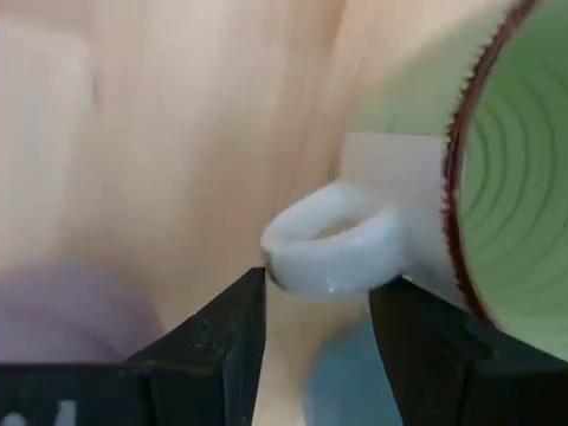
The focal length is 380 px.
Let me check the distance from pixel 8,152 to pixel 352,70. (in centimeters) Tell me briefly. approx 14.2 cm
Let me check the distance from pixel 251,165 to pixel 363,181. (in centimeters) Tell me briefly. approx 7.8 cm
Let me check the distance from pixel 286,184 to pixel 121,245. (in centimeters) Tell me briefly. approx 7.5 cm
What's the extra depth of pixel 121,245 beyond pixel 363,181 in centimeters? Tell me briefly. I'd say 6.4 cm.
